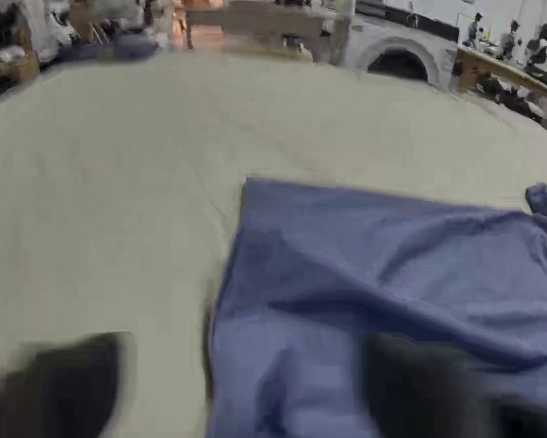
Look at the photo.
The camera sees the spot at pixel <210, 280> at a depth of 235 millimeters.
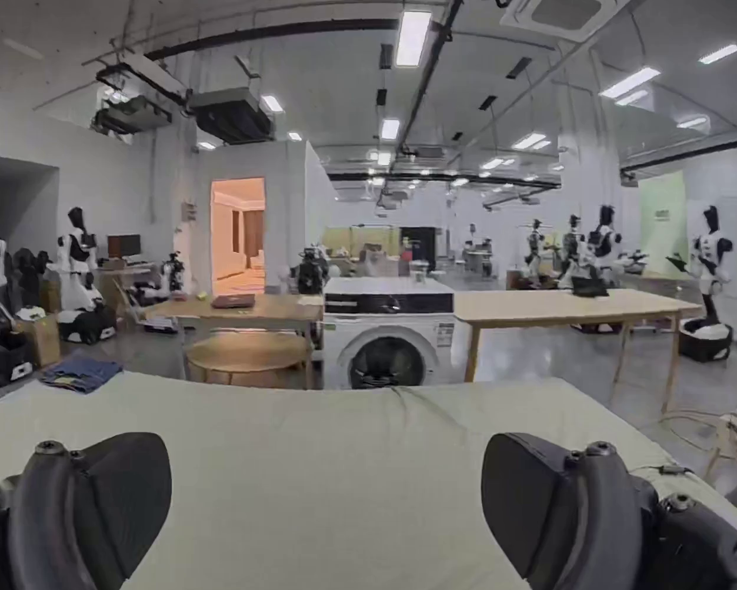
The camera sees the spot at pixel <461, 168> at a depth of 8199 millimeters.
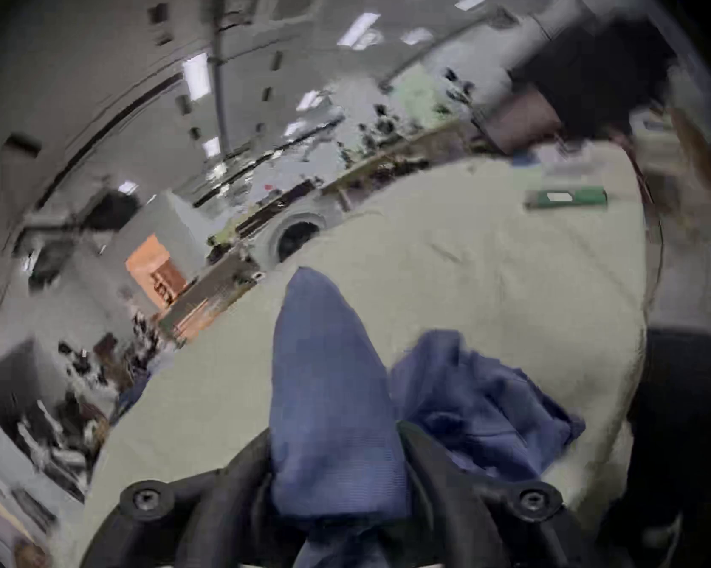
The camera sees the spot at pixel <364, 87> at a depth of 5284 millimeters.
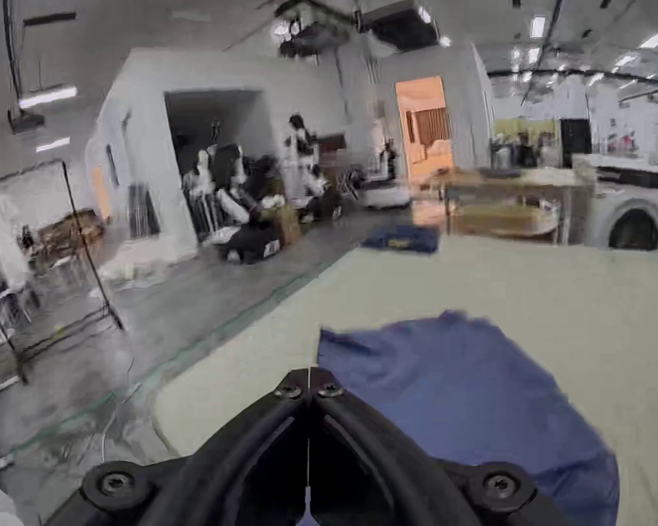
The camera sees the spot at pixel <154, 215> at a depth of 3337 millimeters.
